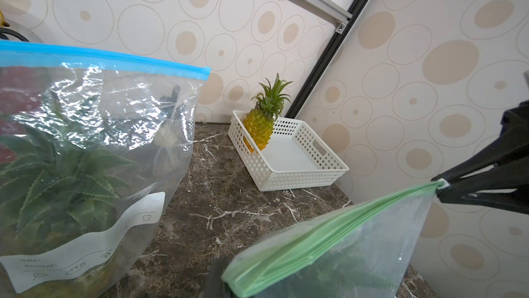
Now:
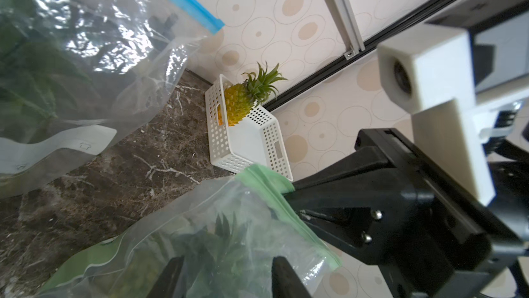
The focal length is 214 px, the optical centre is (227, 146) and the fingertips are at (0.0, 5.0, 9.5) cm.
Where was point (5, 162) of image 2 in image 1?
[95, 254]
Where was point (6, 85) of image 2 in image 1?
[79, 190]
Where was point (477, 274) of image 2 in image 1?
out of view
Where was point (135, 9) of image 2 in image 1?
[141, 93]
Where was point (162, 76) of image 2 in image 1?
[181, 131]
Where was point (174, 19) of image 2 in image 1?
[178, 89]
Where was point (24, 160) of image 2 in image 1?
[107, 247]
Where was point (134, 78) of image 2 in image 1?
[160, 142]
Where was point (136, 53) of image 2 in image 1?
[154, 123]
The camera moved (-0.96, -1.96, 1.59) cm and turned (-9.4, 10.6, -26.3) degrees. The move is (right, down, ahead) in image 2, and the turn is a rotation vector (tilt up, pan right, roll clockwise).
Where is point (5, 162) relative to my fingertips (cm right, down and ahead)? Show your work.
Match in image 1: (95, 254)
Lens distortion: small, but non-square pixels can throw off triangulation
Estimated depth ≈ 16.0 cm
Right of the camera = (x - centre x) × depth / focal length = (5 - 227) × 16.0 / 214 = -16.6 cm
Down from the camera = (y - centre y) × depth / focal length = (162 - 146) × 16.0 / 214 = 1.2 cm
From the fingertips = (right, down, depth) - fingertips = (-16.6, 1.2, 16.0) - (0.0, 5.0, 9.5) = (-16.6, -3.8, 6.5) cm
Would closing now pinch that exact spot? no
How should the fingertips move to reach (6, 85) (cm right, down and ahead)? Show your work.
Match in image 1: (79, 190)
Lens distortion: small, but non-square pixels can throw off triangulation
Estimated depth ≈ 11.8 cm
Right of the camera ≈ -12.2 cm
Down from the camera ≈ -3.2 cm
From the fingertips = (right, down, depth) - fingertips = (-12.2, -3.2, 11.8) - (0.0, 5.0, 9.5) = (-12.2, -8.2, 2.3) cm
Would closing now pinch that exact spot? no
